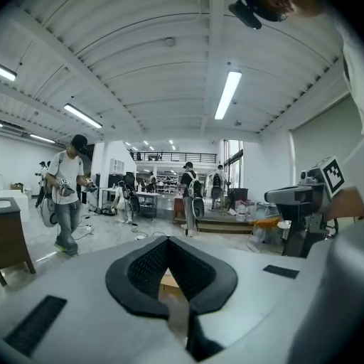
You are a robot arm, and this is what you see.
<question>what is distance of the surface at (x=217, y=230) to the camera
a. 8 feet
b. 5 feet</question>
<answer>a</answer>
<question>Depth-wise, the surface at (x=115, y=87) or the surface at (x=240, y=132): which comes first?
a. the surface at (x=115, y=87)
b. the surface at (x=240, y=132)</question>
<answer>a</answer>
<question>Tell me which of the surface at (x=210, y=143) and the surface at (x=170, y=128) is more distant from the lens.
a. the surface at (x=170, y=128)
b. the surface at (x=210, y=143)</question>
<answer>b</answer>
